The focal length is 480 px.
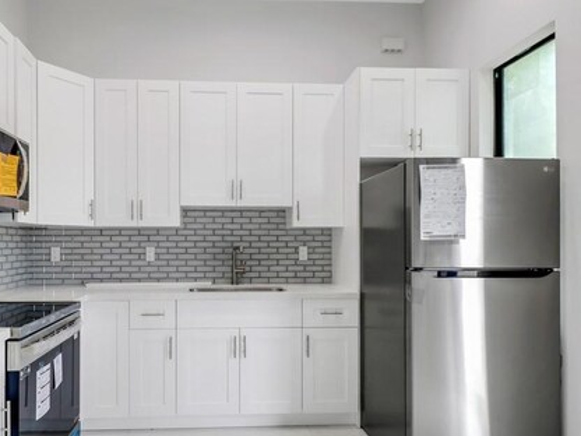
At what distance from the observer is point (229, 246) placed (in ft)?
12.0

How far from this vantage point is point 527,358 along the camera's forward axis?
2426mm

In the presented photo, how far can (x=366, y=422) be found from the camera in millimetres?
3047

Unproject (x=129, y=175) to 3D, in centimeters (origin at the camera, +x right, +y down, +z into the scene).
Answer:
(-112, -30, 329)

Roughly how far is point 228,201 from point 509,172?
1.75 meters

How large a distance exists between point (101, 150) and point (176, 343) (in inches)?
55.6

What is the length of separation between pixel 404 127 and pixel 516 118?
25.4 inches

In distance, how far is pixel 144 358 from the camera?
9.81 feet

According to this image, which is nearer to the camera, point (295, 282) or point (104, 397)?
point (104, 397)

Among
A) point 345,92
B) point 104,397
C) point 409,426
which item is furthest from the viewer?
point 345,92

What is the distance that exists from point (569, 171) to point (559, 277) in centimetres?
51

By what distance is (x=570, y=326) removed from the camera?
7.98 feet

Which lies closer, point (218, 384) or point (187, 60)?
point (218, 384)

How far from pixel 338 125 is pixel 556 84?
1.33 meters

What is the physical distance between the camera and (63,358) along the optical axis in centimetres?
230

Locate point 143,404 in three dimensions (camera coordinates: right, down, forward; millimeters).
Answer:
(-943, 1191, 2969)

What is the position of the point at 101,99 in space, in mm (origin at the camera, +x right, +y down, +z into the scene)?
(-1310, -813, 3281)

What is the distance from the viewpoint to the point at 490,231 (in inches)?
96.1

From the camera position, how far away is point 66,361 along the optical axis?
2.35m

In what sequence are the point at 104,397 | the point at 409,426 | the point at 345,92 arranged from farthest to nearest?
the point at 345,92 > the point at 104,397 > the point at 409,426

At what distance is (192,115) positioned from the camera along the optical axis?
11.0ft

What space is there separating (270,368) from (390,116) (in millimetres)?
1805
